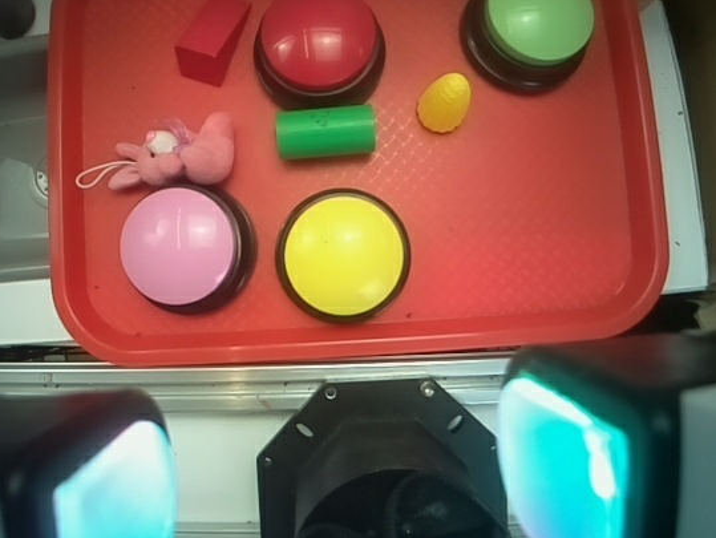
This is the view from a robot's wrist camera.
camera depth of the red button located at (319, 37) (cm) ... 25.3
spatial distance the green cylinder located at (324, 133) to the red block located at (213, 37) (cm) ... 9.6
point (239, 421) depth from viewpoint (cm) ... 27.6
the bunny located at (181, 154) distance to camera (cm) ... 25.3
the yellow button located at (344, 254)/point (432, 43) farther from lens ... point (432, 43)
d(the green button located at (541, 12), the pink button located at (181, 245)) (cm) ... 26.6
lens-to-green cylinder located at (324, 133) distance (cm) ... 26.3
